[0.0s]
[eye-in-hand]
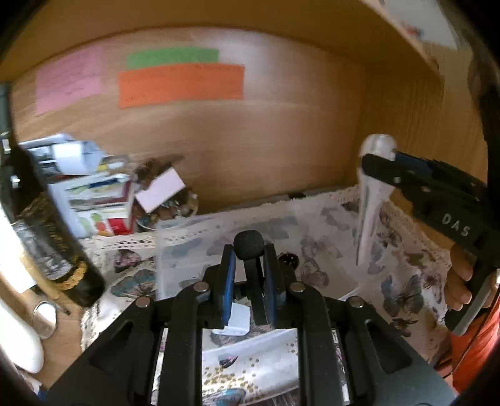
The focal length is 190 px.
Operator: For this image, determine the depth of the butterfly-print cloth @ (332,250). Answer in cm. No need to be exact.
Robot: 29
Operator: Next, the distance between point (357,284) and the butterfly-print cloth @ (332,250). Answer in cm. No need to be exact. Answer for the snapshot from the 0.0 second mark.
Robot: 8
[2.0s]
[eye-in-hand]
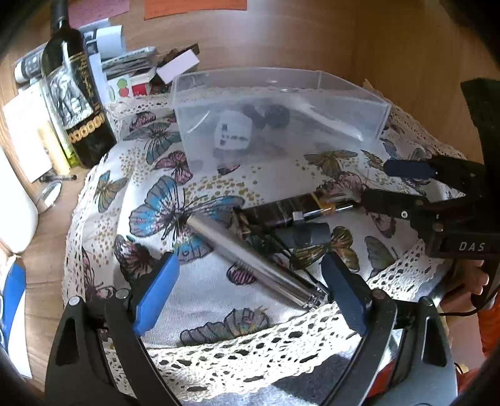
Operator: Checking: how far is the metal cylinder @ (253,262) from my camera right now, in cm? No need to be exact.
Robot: 11
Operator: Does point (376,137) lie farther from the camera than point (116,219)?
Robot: yes
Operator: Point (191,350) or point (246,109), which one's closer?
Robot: point (191,350)
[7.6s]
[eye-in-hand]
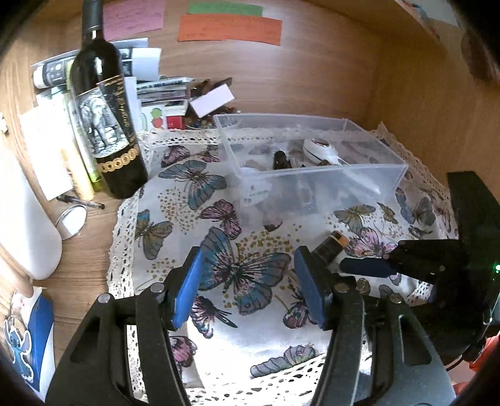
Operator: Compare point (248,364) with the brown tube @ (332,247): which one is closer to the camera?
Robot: point (248,364)
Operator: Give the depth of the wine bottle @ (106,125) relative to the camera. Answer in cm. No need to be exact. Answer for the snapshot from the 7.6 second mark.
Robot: 16
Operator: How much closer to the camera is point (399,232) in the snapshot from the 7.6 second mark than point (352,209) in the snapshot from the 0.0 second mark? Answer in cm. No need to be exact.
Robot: 17
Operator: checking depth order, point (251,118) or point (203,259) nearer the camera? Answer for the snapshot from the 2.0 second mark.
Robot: point (203,259)
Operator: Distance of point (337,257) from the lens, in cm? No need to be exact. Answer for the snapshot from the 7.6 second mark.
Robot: 18
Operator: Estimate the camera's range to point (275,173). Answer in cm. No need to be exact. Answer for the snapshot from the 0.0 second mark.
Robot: 40
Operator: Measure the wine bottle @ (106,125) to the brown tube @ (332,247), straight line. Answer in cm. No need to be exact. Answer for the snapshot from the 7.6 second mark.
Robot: 28
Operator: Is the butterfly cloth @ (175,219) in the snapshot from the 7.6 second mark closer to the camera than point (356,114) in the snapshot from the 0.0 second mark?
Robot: yes
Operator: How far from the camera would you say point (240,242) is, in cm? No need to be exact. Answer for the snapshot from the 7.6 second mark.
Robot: 19
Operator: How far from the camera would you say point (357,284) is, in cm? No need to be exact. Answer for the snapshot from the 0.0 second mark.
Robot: 23
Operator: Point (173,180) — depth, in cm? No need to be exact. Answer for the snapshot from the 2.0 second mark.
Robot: 17
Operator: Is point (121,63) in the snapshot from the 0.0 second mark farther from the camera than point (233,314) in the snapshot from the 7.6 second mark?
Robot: yes
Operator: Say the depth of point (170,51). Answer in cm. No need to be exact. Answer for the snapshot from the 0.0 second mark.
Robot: 20
